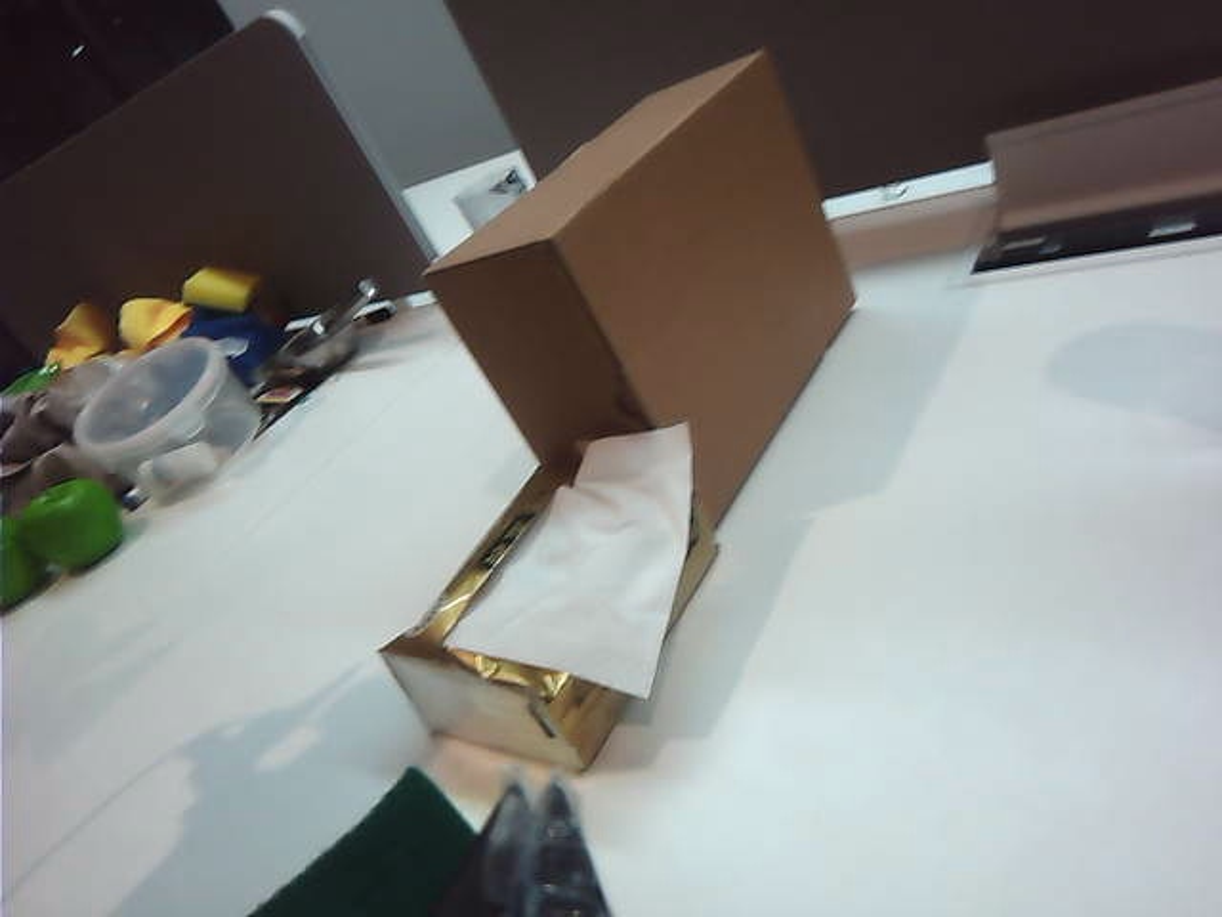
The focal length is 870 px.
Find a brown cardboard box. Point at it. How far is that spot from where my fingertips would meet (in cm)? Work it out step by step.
Where the fingertips would meet: at (540, 794), depth ≈ 9.6 cm
Brown cardboard box: at (663, 285), depth ≈ 41.0 cm
Ahead = object depth - fingertip depth = 41.0 - 9.6 = 31.4 cm
Right of the fingertips ≈ 2.9 cm
Down from the fingertips ≈ -11.8 cm
Straight-line distance = √(ahead² + right² + down²) = √(31.4² + 2.9² + (-11.8)²) = 33.7 cm
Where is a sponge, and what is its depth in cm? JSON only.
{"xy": [214, 287], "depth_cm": 106.0}
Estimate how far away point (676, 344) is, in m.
0.417
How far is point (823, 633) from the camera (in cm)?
35.7
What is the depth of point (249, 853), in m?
0.397
